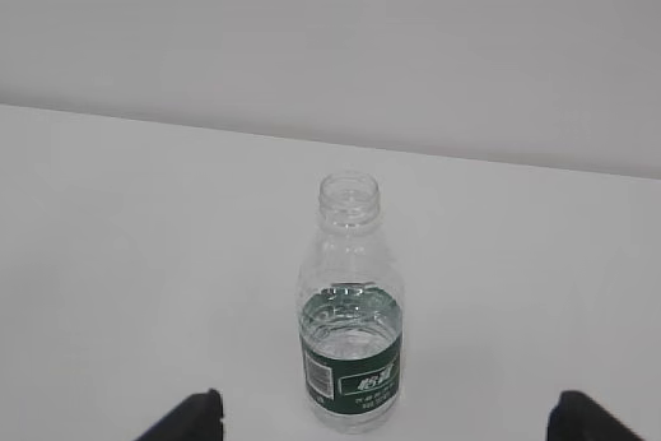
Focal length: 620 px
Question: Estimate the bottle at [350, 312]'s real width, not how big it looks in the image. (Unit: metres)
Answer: 0.058 metres

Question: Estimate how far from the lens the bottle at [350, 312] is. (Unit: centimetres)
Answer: 32.8 centimetres

